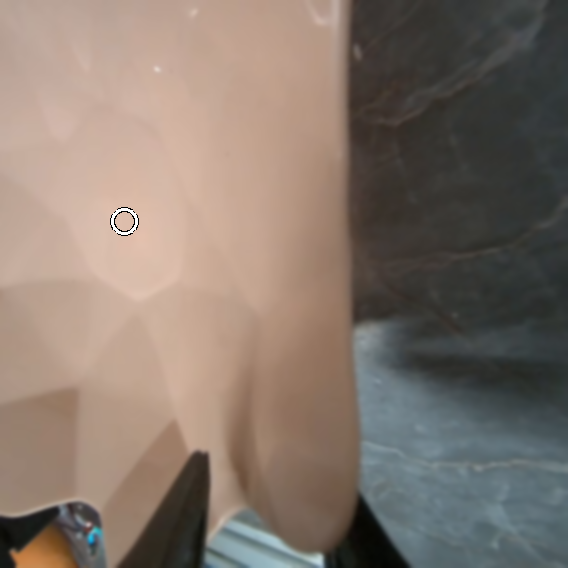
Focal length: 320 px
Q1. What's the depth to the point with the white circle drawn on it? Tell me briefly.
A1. Close to 137 mm.

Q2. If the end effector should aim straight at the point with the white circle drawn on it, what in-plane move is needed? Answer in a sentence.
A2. Move 58 mm left and 48 mm up.

